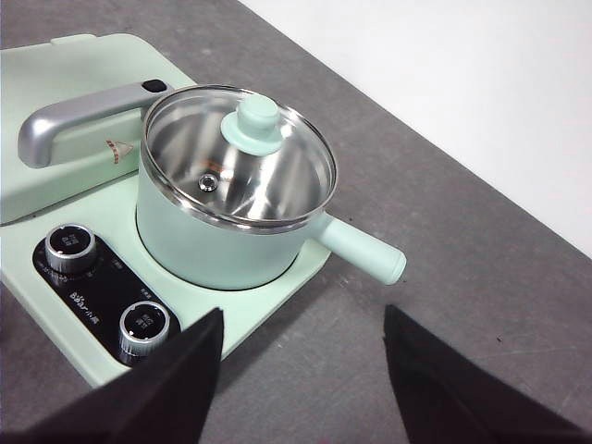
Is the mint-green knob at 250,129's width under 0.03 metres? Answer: Nope
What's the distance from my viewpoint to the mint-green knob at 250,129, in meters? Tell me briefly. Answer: The mint-green knob at 250,129 is at a depth of 0.308 metres.
